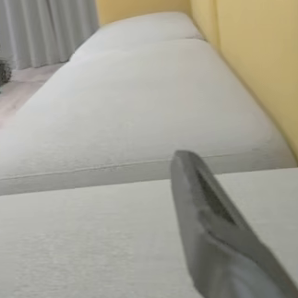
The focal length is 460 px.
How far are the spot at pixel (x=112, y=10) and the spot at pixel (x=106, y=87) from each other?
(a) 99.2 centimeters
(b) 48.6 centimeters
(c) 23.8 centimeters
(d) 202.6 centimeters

d

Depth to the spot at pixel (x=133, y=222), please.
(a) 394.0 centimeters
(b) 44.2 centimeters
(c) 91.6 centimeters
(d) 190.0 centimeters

b

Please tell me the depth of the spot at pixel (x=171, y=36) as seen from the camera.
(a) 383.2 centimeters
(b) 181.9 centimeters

b

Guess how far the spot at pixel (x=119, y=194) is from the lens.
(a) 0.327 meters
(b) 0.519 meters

b

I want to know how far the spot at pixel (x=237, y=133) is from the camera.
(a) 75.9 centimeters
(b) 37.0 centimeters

a

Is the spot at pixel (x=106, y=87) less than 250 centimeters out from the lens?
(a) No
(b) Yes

b

